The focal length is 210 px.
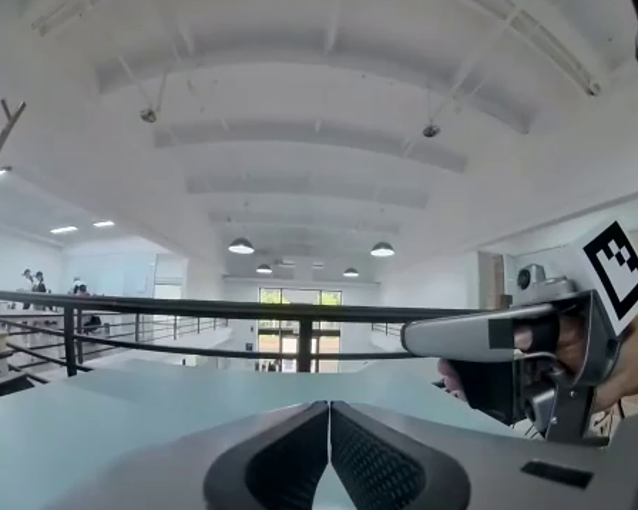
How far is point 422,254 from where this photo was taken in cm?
502.7

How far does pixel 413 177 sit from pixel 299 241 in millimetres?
3473

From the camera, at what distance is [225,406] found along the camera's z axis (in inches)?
17.65

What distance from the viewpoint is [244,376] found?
0.695 m

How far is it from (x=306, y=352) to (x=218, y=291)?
20.564 feet

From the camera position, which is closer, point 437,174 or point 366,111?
point 366,111

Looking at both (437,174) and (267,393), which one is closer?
(267,393)

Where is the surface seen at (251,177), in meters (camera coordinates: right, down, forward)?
(-1.383, -1.626, 4.366)

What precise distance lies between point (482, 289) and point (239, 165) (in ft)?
17.529

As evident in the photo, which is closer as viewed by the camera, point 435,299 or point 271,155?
point 271,155

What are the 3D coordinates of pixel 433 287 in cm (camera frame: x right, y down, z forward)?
(272.8, 69.5, 470.2)

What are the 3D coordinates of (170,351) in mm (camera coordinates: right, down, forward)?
(-723, 432, 850)

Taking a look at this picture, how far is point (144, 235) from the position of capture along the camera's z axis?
356.8cm

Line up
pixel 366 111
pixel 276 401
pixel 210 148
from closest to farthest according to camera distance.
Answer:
pixel 276 401, pixel 366 111, pixel 210 148

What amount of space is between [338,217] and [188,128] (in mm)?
3674

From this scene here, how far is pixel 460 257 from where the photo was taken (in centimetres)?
405.8

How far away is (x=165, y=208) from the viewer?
384.9cm

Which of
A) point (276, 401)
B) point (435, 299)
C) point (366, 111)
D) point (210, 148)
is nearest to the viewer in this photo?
point (276, 401)

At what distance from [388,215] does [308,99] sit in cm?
329.5

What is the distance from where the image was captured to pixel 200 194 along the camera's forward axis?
462.0 cm

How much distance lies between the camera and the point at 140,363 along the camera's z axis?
67.3cm

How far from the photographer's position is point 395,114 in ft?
9.666

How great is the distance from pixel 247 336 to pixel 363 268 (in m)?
4.169
